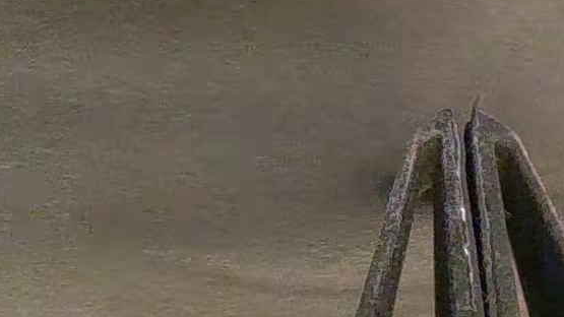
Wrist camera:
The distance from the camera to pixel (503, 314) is 3.1 in.
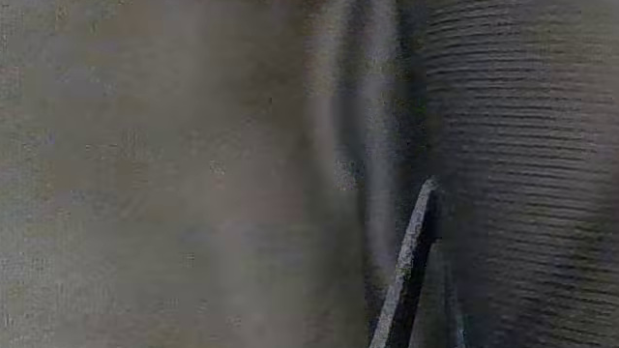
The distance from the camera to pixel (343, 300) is 7.9 in.
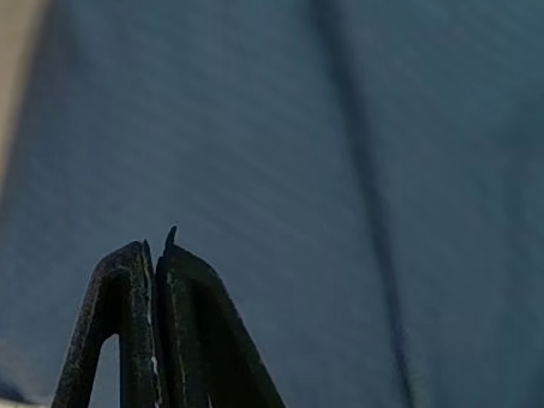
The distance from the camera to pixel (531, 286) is 12.5 in.
